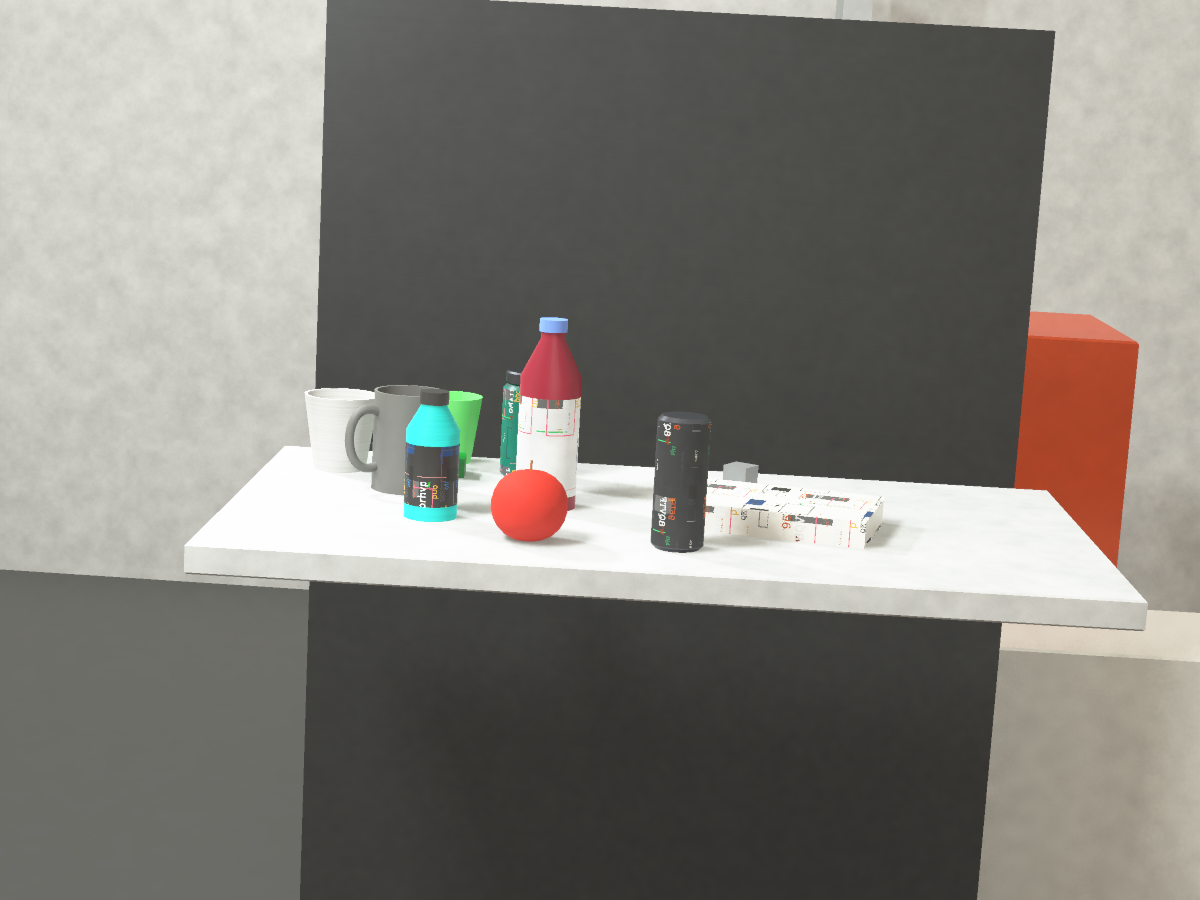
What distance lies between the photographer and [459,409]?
2.47 meters

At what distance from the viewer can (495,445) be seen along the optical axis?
2.84m

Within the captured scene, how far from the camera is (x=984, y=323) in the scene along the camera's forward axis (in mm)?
2790

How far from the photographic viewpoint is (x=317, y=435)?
7.884ft

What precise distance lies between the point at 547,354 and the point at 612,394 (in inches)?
23.06

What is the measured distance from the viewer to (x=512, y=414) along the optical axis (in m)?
2.40

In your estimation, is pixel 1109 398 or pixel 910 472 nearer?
pixel 910 472

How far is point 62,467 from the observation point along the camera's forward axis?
518.4 centimetres

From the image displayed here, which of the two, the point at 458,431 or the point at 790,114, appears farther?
the point at 790,114

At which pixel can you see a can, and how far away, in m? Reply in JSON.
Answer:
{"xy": [680, 482], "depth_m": 2.087}

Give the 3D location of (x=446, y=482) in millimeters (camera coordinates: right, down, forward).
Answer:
(-157, 33, 2179)

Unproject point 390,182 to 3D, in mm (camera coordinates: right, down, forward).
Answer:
(-274, -350, 2782)

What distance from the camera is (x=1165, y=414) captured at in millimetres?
5019

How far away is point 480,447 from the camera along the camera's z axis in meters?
2.84

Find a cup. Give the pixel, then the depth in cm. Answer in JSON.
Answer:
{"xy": [333, 425], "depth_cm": 239.1}

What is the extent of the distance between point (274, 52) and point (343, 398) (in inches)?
106.55

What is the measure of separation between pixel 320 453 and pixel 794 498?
54.5 centimetres

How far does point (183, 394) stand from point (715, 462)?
8.469ft

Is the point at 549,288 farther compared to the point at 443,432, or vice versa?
the point at 549,288
